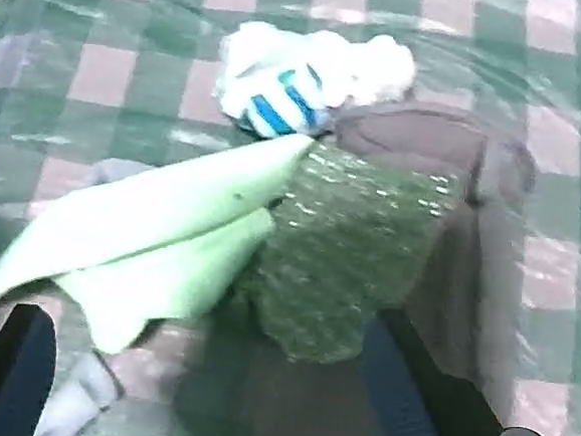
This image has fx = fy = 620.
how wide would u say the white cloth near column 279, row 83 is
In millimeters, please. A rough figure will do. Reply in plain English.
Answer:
Around 47 mm, I'd say.
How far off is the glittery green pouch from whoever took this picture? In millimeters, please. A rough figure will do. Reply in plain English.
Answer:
Estimated at 214 mm.
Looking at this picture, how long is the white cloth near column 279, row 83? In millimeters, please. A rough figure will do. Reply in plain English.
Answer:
Maybe 88 mm.
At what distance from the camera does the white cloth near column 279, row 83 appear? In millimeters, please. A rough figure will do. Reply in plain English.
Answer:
Estimated at 267 mm.
